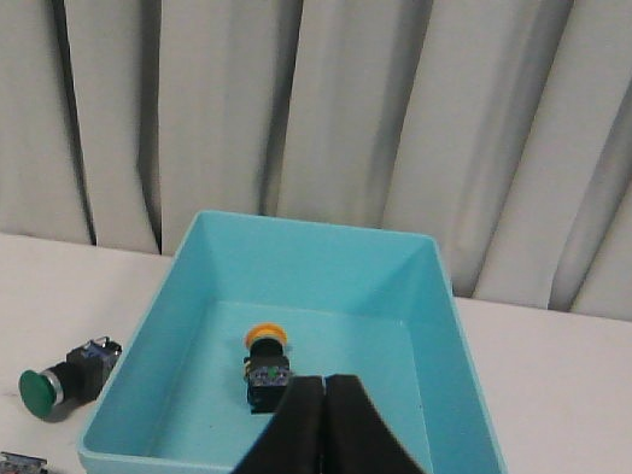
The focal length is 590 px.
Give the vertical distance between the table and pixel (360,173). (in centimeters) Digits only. 13.9
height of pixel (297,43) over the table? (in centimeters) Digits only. 25.5
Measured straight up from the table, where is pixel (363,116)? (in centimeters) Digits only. 19.9
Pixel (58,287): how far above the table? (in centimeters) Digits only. 0.0
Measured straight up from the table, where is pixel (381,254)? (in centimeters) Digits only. 8.1
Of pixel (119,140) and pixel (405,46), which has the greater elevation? pixel (405,46)
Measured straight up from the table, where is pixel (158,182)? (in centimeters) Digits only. 9.0
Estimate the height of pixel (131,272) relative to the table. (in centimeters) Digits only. 0.0
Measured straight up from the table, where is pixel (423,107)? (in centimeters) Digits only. 21.9
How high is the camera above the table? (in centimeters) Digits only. 35.9
